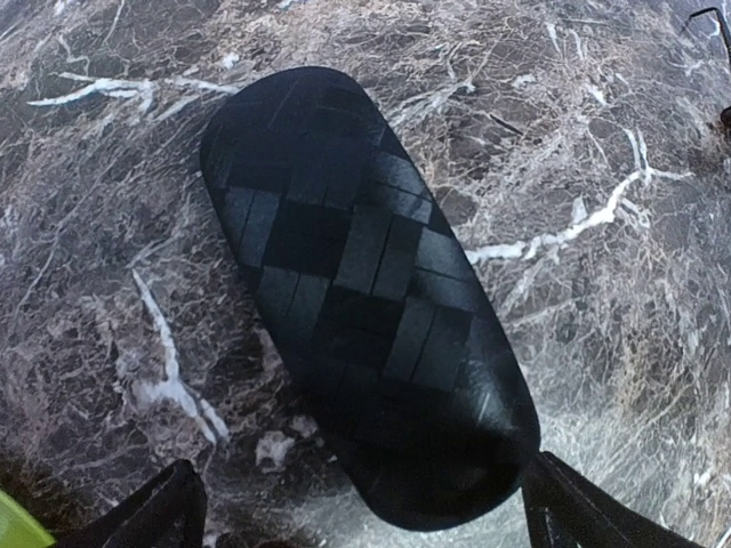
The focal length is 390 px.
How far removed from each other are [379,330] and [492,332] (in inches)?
1.23

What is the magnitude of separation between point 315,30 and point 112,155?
0.107 metres

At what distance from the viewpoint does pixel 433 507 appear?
0.098 meters

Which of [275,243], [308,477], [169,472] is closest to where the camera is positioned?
[169,472]

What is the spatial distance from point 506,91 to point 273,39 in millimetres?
110

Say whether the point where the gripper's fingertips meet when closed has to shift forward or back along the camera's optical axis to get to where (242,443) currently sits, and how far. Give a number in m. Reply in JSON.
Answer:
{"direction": "forward", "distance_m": 0.033}

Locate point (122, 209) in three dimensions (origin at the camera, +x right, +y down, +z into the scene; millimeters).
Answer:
(-93, -26, 136)

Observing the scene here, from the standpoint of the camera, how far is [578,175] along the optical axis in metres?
0.154

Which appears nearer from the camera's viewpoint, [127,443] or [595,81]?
[127,443]

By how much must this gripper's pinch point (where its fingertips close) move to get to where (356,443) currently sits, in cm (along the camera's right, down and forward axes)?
(-0.2, -0.9, 0.7)

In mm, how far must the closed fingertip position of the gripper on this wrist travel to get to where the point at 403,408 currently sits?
23

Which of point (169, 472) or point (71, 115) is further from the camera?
point (71, 115)

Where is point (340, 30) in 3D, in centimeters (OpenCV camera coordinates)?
(-0.7, -11.4, 15.7)

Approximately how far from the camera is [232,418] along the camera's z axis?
12.7 centimetres

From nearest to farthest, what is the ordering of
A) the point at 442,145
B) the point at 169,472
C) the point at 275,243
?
1. the point at 169,472
2. the point at 275,243
3. the point at 442,145

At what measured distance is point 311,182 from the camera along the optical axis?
4.16 inches

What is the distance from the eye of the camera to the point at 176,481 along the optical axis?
0.079 metres

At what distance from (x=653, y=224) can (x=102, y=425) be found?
0.855 feet

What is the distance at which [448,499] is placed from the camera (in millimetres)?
98

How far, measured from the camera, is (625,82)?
0.169 metres

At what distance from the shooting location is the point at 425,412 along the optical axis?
0.318ft

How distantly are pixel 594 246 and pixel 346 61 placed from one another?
0.442ft

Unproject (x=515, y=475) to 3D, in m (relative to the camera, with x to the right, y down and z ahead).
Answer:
(0.047, 0.059, 0.099)

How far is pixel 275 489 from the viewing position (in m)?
0.124

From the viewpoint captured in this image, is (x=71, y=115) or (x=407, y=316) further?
(x=71, y=115)

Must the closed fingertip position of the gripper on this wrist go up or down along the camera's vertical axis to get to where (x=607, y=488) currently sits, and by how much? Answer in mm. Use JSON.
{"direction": "down", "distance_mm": 40}

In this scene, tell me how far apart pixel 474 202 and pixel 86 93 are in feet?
0.610
